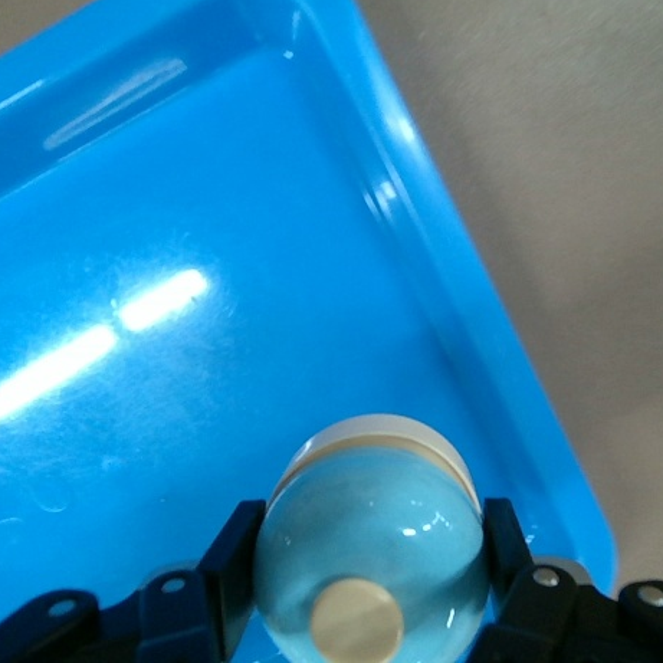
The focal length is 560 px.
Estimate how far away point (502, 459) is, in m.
0.216
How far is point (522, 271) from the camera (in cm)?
20.7
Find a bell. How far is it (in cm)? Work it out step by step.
Location: (371, 541)
Endpoints: (258, 538), (483, 538)
Apparent span = 483 - 258 = 225 px
True span ≈ 5.3 cm
Depth = focal length * true span / apparent span = 560 * 5.3 / 225 = 13.2 cm
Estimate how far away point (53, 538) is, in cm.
22.6
